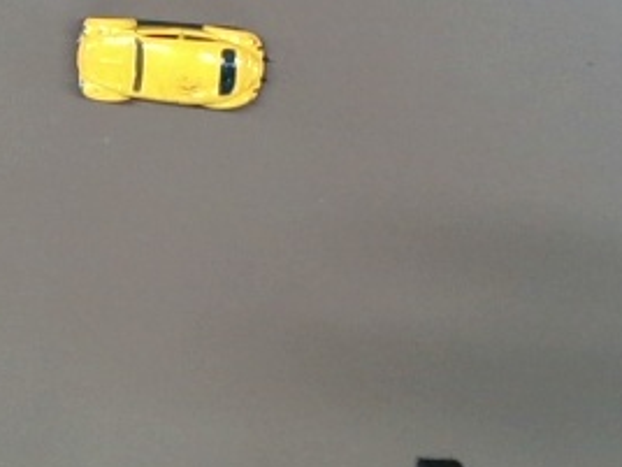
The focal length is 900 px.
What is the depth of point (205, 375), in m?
0.568
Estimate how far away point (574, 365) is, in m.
0.560
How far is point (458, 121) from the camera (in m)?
0.530
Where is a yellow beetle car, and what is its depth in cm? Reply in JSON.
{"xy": [131, 59], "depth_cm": 50.2}
